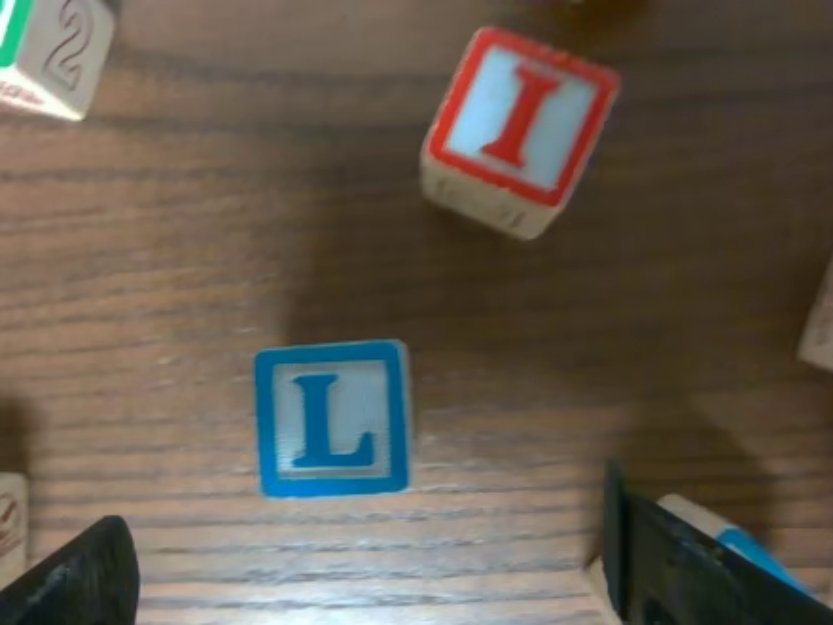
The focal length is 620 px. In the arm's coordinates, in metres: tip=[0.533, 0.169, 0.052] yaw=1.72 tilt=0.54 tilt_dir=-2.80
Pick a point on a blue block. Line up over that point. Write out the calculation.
Blue block: at (334, 406)
Where the gripper would land: (382, 504)
Error right in the picture ≈ -0.006 m
Error up in the picture ≈ 0.024 m
Picture right, in the arm's axes = (cos(yaw), sin(yaw)) = (cos(1.72), sin(1.72)) = (-0.149, 0.989)
Picture up, in the arm's axes = (-sin(yaw), cos(yaw)) = (-0.989, -0.149)
Move = error right × picture right + error up × picture up = -0.006 × (-0.149, 0.989) + 0.024 × (-0.989, -0.149) = (-0.023, -0.010) m
New position = tip + move = (0.533, 0.169) + (-0.023, -0.010) = (0.510, 0.159) m
Length of the move = √((-0.023)² + (-0.010)²) = 0.025 m
Already lined up (within 0.02 m)? 0.025 ≥ 0.02, so no
